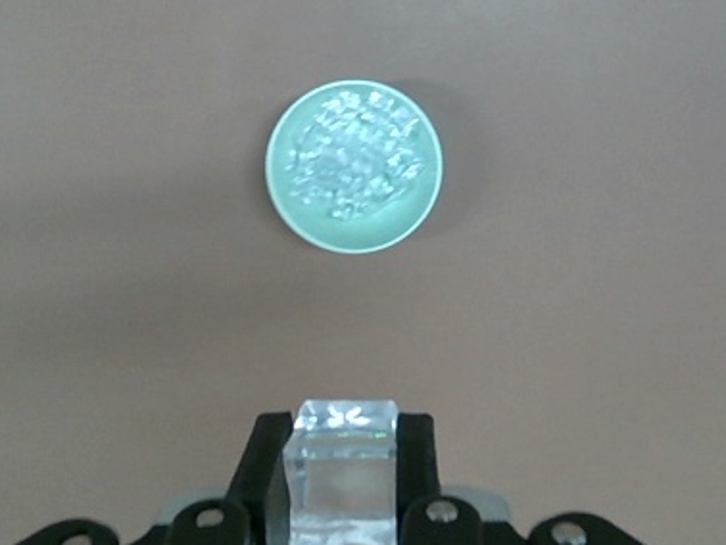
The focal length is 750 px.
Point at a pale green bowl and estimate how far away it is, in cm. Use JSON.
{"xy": [373, 233], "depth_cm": 59.7}
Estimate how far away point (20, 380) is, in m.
0.65
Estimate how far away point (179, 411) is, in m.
0.66
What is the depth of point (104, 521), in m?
0.67
